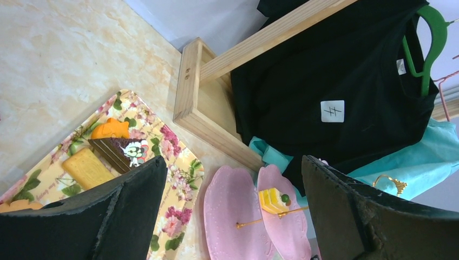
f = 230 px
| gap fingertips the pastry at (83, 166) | 8.7 inches. |
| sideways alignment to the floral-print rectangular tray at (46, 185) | 7.9 inches left. |
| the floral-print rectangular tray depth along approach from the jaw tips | 1.3 inches. |
